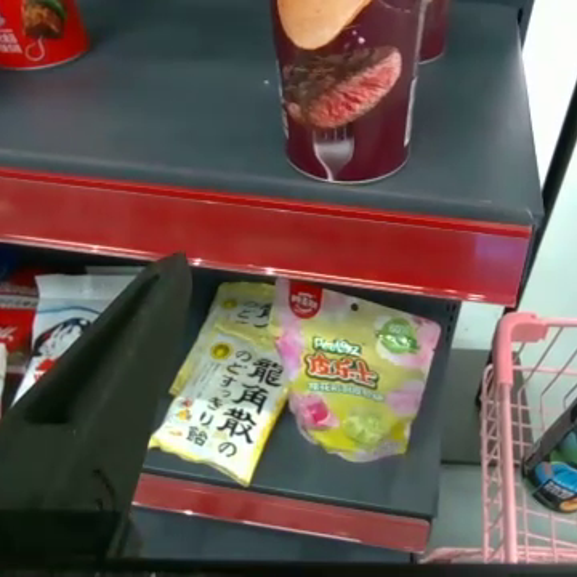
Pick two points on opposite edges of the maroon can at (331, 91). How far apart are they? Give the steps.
Real size ≈ 5.8 cm
Opposite edges: (281, 91), (414, 91)
Apparent size = 414 - 281 = 133 px
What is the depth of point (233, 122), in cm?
29.7
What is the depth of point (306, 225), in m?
0.253
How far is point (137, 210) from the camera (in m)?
0.261
